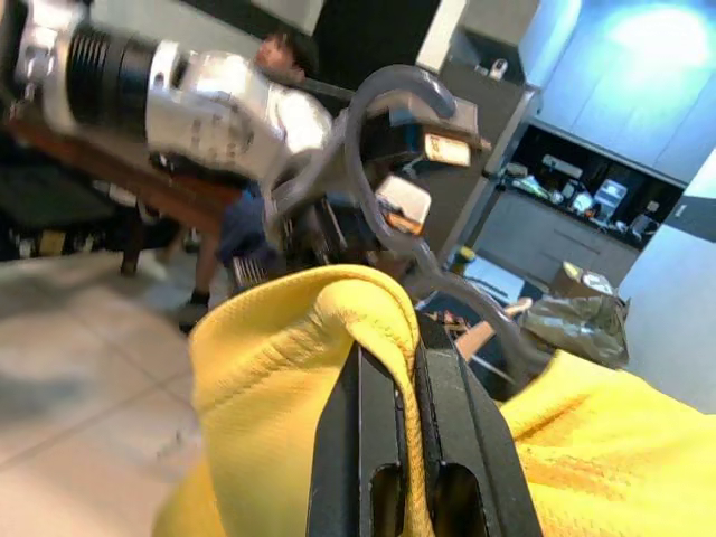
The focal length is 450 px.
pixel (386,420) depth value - 0.07 metres.
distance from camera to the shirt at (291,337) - 0.11 metres.
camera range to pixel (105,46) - 0.25 metres.
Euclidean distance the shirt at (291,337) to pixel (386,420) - 0.05 metres.
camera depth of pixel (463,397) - 0.08 metres.
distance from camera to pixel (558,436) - 0.10 metres.
